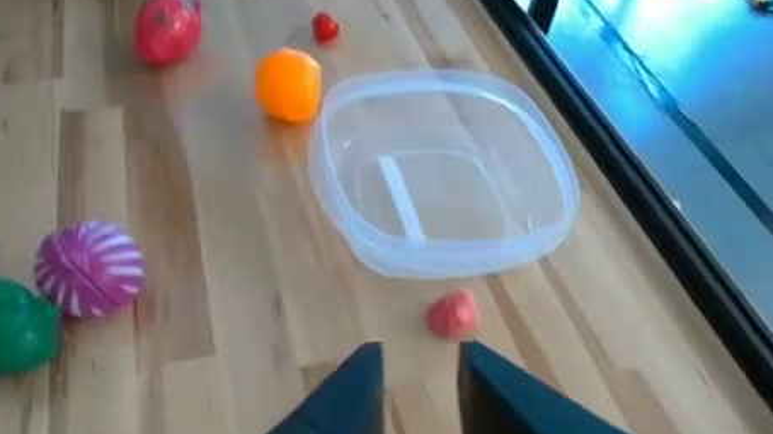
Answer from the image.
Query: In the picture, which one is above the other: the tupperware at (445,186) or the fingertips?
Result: the tupperware at (445,186)
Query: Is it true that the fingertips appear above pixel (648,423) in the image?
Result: yep
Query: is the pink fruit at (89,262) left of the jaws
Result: yep
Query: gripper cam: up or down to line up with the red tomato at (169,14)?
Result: up
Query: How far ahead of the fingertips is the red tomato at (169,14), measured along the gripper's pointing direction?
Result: ~0.385 metres
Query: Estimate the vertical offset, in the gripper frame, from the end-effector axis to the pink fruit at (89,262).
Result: down: 0.042 metres
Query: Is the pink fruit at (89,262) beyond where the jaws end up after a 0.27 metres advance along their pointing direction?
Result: nope
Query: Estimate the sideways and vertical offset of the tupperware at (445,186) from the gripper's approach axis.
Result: right: 0.040 metres, then down: 0.030 metres
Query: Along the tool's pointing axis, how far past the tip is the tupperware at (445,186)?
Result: ~0.321 metres
